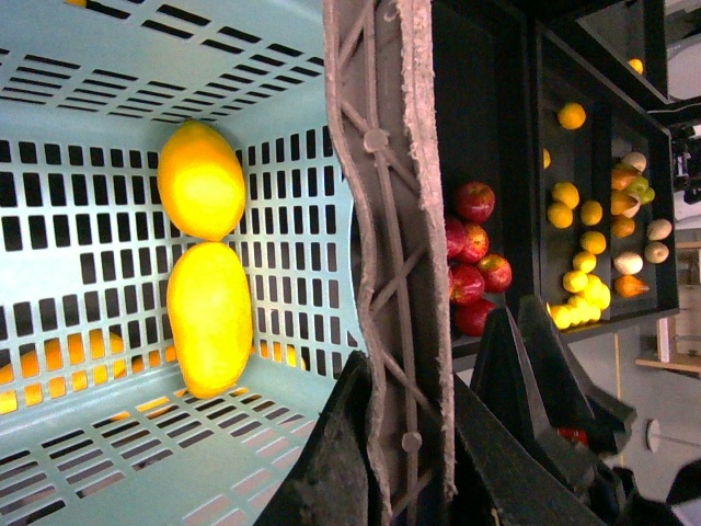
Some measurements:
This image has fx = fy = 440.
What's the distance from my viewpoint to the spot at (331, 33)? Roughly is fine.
71 millimeters
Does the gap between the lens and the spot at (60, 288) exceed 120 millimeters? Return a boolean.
true
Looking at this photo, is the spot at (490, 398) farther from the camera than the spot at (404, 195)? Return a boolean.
true
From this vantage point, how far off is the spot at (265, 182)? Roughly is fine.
320 millimeters
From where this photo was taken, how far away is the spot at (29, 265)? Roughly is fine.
269 millimeters
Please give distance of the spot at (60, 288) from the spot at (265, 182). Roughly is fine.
153 millimeters
